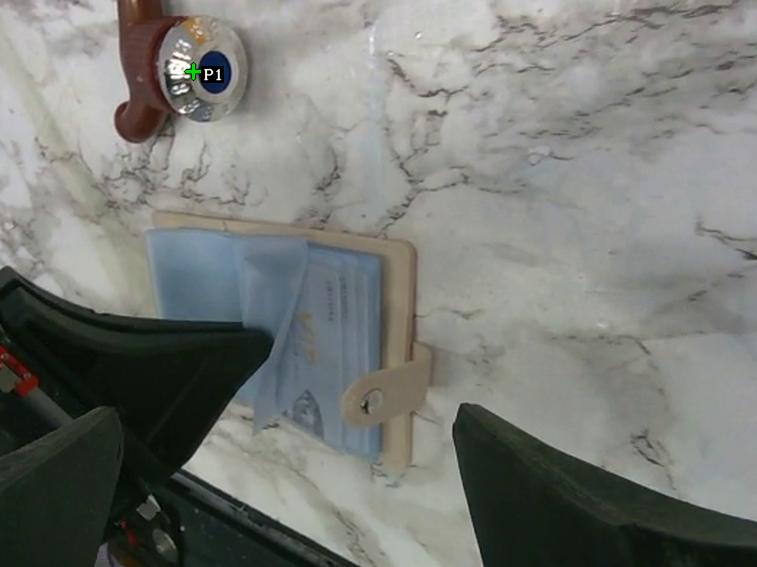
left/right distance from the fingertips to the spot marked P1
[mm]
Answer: left by 37
